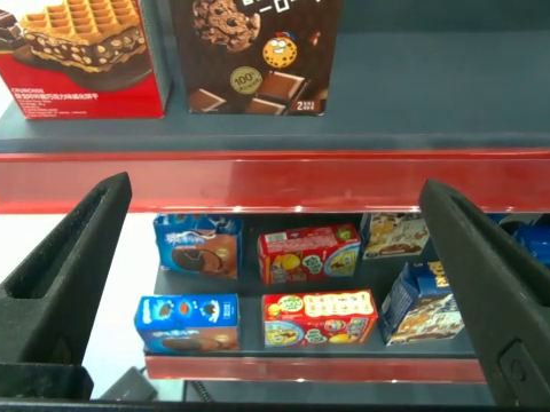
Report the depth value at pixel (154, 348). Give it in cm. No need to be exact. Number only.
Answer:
52
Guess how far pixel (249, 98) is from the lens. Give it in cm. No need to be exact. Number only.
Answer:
23
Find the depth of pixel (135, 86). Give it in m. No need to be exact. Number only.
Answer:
0.22
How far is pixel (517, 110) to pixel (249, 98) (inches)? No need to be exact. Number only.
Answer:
7
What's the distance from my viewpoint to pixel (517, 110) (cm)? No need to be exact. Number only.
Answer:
26
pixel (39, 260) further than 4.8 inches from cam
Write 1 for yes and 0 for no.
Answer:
0
